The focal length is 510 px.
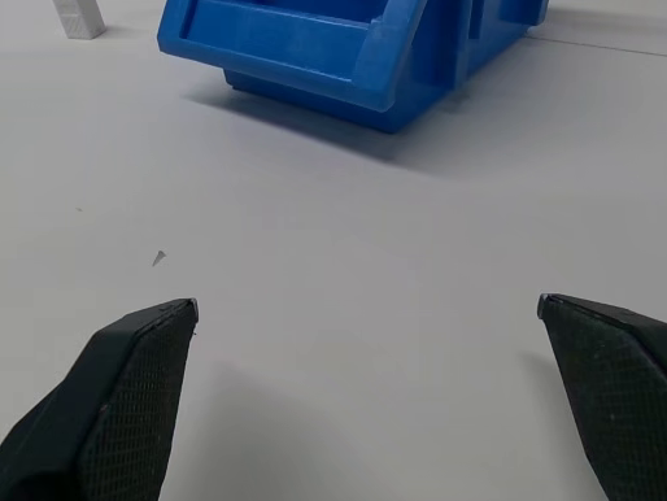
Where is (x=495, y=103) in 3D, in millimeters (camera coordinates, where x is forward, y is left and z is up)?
(224, -70, 64)

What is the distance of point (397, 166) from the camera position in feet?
0.637

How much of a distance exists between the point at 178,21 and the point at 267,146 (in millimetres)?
66

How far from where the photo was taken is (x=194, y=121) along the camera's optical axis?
0.234 meters

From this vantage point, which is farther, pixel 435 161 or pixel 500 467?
pixel 435 161

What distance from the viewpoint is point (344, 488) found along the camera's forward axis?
0.103m

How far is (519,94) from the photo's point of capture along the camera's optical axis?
0.752 feet

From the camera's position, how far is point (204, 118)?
0.234m

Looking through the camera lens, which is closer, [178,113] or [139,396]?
[139,396]

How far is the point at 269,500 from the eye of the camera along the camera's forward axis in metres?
0.097

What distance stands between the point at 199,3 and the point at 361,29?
0.264ft

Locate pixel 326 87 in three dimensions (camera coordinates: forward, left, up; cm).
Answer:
(18.7, 0.3, 5.9)

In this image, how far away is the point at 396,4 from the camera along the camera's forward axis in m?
0.172

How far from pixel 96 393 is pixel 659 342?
0.077 metres

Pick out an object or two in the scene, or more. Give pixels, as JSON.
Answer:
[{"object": "bin", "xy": [349, 20]}]

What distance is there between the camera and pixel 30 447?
5.7 cm

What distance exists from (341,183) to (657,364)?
0.133 meters

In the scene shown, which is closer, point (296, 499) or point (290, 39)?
point (296, 499)
